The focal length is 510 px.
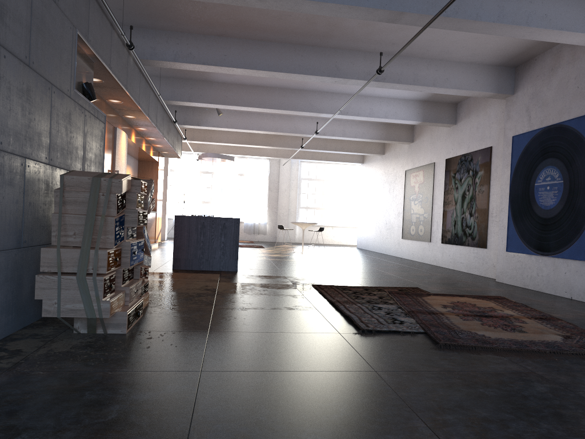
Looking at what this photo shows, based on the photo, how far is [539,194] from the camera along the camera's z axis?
8367 mm

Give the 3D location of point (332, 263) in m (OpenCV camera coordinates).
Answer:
(0.45, 0.78, 12.11)

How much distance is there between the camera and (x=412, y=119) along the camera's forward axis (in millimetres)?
12010

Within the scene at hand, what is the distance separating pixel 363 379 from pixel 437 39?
662cm

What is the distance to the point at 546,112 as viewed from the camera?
8301mm

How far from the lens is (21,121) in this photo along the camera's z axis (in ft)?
12.4

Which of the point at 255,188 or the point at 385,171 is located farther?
the point at 255,188

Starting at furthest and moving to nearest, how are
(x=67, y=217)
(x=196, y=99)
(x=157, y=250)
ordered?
(x=157, y=250) → (x=196, y=99) → (x=67, y=217)

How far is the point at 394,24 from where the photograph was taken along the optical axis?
24.9 ft

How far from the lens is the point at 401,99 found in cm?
1195

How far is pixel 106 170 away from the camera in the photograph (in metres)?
8.37

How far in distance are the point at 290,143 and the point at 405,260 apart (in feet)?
19.4

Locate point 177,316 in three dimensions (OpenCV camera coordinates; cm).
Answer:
(-127, 81, 472)

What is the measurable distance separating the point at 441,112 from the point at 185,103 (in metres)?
5.98

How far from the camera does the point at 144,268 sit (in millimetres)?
5077

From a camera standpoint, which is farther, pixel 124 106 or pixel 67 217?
pixel 124 106

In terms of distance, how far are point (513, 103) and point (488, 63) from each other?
0.88 m

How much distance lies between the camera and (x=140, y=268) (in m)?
4.85

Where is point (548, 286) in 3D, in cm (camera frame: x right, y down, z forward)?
(373, 88, 803)

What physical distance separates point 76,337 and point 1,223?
0.97 m

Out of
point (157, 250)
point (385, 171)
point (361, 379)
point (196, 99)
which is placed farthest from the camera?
point (385, 171)

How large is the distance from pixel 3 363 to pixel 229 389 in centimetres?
143
